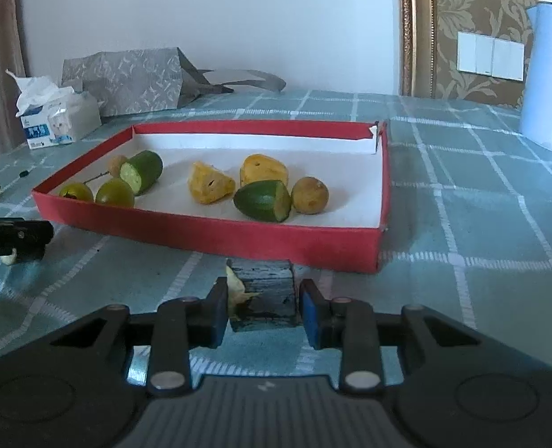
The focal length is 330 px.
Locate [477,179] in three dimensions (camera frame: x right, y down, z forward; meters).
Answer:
(0.209, -0.043, 0.296)

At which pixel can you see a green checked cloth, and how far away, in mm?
[520, 255], 199 mm

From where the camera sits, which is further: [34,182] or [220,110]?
[220,110]

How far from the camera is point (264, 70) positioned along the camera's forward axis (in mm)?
781

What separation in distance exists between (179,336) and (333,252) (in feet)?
0.450

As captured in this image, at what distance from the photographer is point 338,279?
20.2cm

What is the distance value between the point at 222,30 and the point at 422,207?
2.392ft

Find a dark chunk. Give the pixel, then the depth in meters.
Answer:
(266, 278), 0.131 meters

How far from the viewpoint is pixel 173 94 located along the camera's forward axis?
54.4 centimetres

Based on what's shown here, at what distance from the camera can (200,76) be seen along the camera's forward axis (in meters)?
0.608

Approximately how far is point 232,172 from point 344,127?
0.420 ft

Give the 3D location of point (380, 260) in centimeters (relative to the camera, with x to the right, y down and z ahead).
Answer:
(6.9, 2.4, 21.3)

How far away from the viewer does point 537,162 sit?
1.069ft

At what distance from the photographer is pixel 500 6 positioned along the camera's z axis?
47.7cm

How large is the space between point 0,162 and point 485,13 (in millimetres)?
1033

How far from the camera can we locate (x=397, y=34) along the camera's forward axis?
602 mm

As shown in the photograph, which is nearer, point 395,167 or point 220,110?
point 395,167

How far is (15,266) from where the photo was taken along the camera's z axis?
21.8cm

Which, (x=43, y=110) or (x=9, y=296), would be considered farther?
(x=43, y=110)
